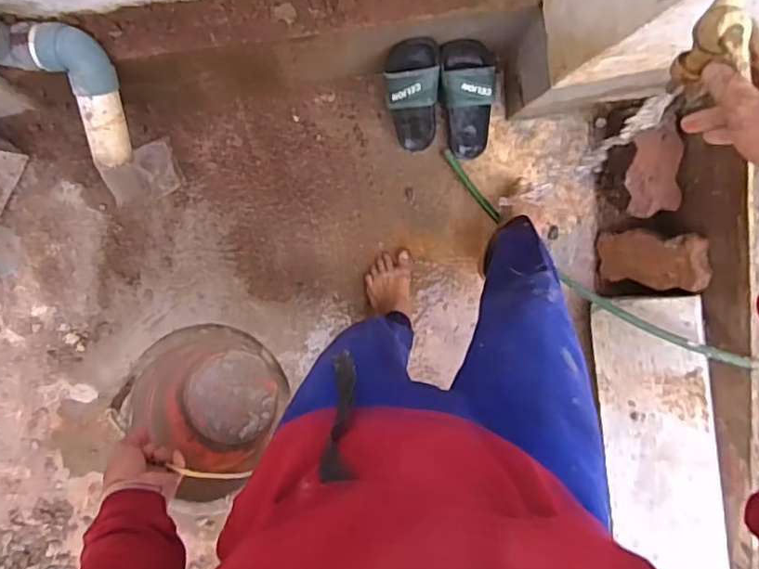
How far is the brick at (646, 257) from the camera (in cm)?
122.7
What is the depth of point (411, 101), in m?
1.15
